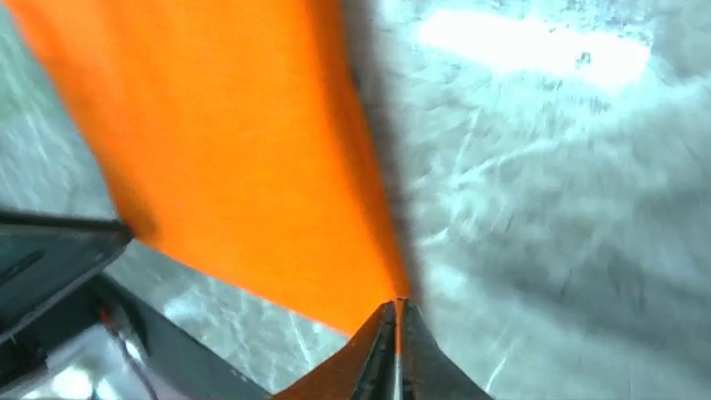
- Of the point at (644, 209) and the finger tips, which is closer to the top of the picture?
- The point at (644, 209)
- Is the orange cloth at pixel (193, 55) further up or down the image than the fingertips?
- Up
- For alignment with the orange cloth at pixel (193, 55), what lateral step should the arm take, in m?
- Left: 0.071 m
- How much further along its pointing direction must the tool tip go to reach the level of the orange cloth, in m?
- Roughly 0.081 m
